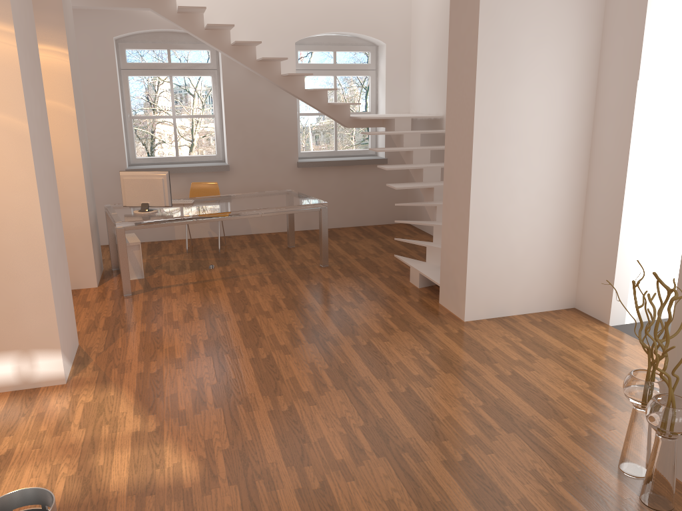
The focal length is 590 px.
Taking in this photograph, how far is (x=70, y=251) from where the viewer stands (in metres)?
5.97

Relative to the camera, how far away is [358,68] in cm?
860

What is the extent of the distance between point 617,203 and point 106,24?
6.17 meters

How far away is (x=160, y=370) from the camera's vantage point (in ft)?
13.9

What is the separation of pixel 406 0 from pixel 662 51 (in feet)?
14.8

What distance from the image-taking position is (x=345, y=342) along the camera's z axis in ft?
15.4

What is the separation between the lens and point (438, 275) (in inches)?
229

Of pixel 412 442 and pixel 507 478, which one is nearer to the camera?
pixel 507 478

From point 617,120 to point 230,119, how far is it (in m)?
4.97

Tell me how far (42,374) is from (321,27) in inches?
230

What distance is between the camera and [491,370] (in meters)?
4.20

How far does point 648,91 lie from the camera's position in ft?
14.9

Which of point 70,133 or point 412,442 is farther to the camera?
point 70,133

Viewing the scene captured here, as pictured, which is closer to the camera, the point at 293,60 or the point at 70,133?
the point at 70,133

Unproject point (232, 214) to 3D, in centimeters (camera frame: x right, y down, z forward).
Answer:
(-113, -43, 613)

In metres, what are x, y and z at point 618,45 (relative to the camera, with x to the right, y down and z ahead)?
(2.18, -1.65, 4.63)

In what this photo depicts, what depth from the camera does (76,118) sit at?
225 inches

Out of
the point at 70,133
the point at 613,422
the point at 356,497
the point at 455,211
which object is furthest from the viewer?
the point at 70,133

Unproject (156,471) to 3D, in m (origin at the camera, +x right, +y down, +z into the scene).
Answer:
(-0.97, 1.14, 3.11)

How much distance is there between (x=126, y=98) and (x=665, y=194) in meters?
6.45

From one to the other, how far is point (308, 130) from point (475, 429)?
25.5 feet

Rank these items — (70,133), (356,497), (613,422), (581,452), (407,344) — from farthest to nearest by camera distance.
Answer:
(70,133)
(407,344)
(613,422)
(581,452)
(356,497)

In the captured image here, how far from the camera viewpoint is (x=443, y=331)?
193 inches
